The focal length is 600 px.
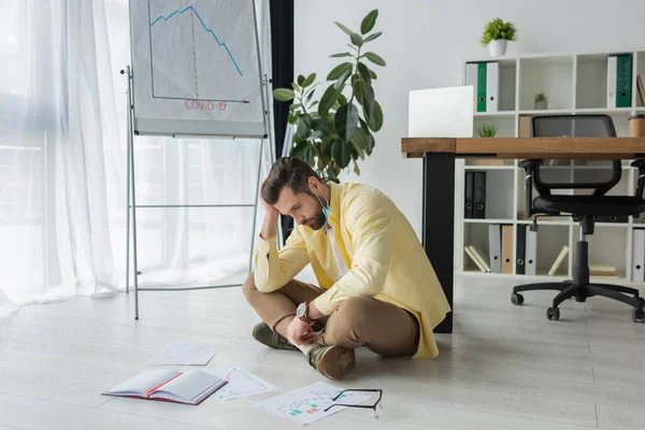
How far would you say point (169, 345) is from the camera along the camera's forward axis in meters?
2.17

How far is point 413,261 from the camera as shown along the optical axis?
6.44ft

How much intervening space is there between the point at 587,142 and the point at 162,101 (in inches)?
71.2

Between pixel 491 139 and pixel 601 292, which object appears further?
pixel 601 292

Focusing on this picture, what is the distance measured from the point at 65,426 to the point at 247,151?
108 inches

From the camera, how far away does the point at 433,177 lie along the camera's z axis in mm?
2354

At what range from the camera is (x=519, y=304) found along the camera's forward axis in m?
2.94

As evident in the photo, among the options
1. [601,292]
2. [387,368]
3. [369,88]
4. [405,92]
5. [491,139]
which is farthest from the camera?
[405,92]

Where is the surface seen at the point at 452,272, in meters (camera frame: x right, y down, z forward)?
(0.51, 0.23, 2.36)

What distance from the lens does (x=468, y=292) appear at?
10.7ft

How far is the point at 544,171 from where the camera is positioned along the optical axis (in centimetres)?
308

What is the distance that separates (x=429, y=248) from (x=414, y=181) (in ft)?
6.20

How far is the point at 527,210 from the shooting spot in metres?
3.00

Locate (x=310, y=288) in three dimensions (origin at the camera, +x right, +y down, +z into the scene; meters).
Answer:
(-0.05, 0.27, 2.18)

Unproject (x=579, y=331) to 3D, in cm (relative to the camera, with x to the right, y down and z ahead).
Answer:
(104, 47, 242)

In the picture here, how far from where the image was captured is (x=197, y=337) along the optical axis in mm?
2318

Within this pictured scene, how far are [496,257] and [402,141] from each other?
1793 millimetres

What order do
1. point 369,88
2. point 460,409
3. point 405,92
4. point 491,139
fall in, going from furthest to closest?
1. point 405,92
2. point 369,88
3. point 491,139
4. point 460,409

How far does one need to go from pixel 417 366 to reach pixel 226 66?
1.70 meters

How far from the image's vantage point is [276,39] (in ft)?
14.0

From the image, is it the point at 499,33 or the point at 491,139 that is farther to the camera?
the point at 499,33

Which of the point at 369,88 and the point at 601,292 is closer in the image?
the point at 601,292

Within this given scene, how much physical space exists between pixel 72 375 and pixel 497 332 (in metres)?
1.57
